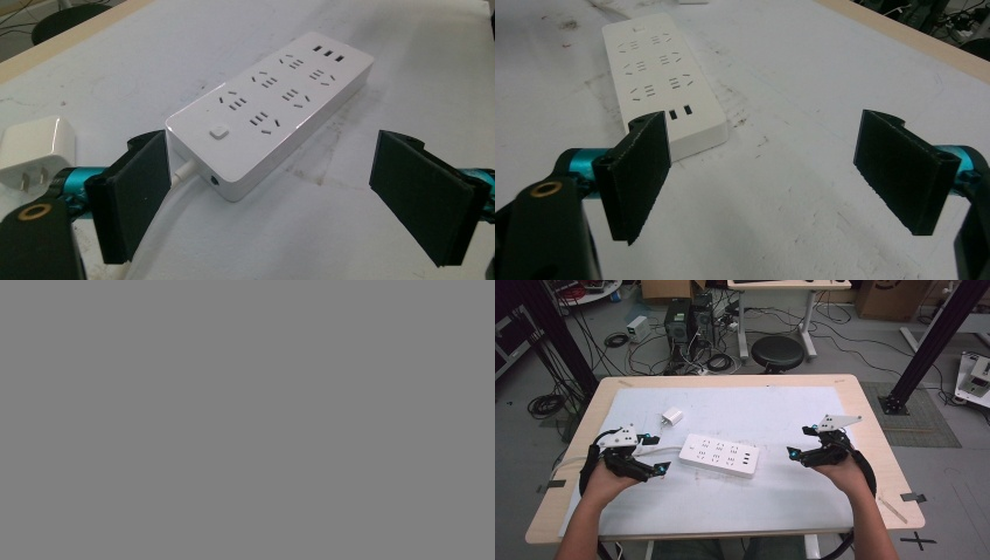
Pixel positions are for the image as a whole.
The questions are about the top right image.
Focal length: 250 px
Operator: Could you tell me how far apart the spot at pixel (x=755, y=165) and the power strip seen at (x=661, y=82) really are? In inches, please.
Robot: Straight line: 5.0 inches.
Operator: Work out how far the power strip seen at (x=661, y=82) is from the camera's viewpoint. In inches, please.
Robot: Somewhere near 10.1 inches.
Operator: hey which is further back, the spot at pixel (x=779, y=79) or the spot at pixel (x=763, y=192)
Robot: The spot at pixel (x=779, y=79), it's more distant.
